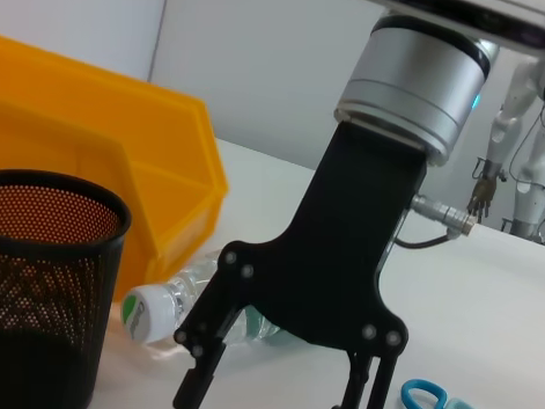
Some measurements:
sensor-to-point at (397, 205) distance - 26.0 centimetres
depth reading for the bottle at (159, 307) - 39.4 centimetres
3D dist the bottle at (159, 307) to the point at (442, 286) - 31.4 centimetres
